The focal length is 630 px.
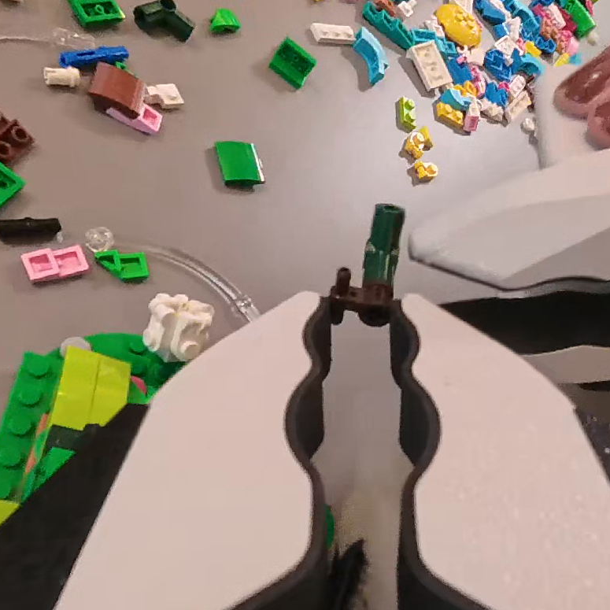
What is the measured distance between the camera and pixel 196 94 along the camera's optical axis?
25.1cm

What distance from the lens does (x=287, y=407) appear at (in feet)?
0.310

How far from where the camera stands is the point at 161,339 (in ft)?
0.574

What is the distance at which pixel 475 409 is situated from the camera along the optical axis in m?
0.092

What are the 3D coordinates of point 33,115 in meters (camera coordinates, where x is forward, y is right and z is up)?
(0.210, -0.083, 0.057)

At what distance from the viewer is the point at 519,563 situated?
6.8 centimetres

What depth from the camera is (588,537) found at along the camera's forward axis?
0.070 m

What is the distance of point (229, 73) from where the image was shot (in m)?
0.266

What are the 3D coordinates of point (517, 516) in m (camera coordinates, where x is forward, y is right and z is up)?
(0.074, 0.026, -0.026)

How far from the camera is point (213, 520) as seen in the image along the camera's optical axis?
76mm

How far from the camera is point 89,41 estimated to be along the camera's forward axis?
0.229 metres

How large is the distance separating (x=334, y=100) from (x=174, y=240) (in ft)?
0.391

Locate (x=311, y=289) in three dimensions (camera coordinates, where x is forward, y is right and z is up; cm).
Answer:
(24.4, 0.4, 0.5)
